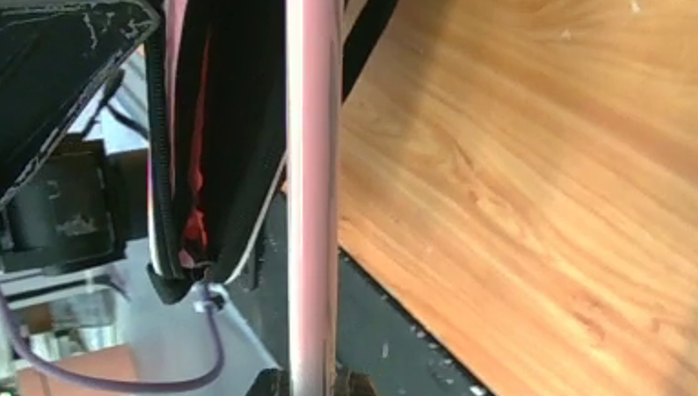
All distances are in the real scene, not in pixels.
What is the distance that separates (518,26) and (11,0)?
0.536 feet

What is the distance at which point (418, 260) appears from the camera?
35.4cm

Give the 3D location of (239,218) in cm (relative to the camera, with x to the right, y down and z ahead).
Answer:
(-4.1, 0.8, 29.4)

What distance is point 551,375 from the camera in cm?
29.0

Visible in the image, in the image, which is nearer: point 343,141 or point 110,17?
point 110,17

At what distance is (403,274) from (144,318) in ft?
1.705

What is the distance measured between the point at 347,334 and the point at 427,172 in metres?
0.124

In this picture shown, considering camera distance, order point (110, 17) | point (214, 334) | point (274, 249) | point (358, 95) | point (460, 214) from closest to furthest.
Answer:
point (110, 17) < point (460, 214) < point (358, 95) < point (274, 249) < point (214, 334)

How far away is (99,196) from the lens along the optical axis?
0.499 m

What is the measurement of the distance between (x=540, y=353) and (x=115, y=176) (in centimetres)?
32.9

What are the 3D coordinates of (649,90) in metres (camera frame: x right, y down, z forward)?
(0.087, -0.030, 0.235)

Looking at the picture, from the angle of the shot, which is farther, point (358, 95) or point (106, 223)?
point (106, 223)

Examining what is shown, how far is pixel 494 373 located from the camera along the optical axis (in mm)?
319

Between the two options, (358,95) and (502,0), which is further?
(358,95)

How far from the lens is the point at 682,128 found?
0.227m

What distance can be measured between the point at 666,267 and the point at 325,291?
0.532ft

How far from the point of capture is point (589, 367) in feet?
0.891

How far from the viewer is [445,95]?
318 mm

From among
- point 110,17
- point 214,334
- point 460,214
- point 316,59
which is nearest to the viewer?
point 316,59

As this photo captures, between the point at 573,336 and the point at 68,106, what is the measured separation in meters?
0.188

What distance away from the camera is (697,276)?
9.01 inches

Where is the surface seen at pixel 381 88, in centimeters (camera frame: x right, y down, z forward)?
(1.4, -4.8, 35.7)

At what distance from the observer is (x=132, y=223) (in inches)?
20.65
